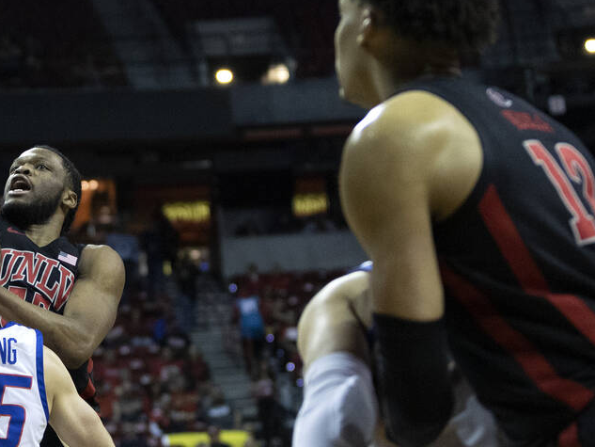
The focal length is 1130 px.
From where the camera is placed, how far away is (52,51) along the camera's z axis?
75.7ft

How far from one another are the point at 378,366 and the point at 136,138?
1980 cm

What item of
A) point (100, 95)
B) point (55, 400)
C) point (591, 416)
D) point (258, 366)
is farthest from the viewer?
point (100, 95)

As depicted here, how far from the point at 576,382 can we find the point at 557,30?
22.5m

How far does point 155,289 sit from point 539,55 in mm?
9138

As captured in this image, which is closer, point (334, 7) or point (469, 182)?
point (469, 182)

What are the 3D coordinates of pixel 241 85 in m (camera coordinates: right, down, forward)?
(-1.09, -2.68, 21.92)

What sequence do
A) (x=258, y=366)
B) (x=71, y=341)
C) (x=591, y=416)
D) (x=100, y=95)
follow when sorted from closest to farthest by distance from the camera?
1. (x=591, y=416)
2. (x=71, y=341)
3. (x=258, y=366)
4. (x=100, y=95)

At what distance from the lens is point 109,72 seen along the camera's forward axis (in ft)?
73.7

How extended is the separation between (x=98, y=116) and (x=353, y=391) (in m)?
19.8

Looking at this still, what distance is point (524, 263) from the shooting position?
2.08 metres

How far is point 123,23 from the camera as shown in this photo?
24202 millimetres

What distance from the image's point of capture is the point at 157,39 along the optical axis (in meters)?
24.0

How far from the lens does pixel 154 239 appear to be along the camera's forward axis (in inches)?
823

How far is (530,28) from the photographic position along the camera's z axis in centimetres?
2363

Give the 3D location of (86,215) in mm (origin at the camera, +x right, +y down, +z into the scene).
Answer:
(-4690, -188, 25025)

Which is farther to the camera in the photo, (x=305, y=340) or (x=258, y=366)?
(x=258, y=366)

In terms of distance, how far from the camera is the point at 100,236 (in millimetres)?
20710

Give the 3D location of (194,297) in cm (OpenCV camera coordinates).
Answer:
(-184, 132, 2006)

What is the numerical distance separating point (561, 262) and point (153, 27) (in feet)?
75.1

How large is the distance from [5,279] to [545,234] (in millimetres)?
2721

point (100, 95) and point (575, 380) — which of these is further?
point (100, 95)

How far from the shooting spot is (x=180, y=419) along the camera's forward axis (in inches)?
614
